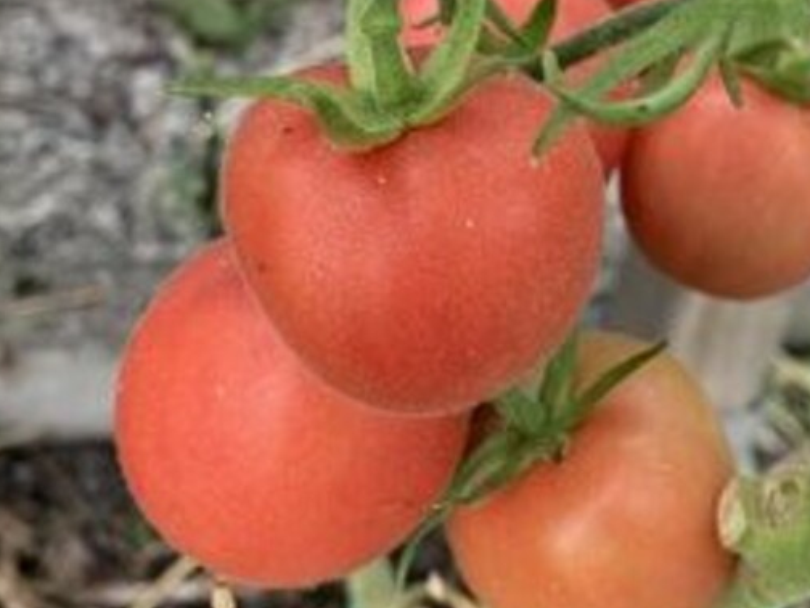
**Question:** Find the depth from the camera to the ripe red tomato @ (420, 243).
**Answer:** 63.3 cm

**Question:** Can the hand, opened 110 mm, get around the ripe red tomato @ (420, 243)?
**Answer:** Yes

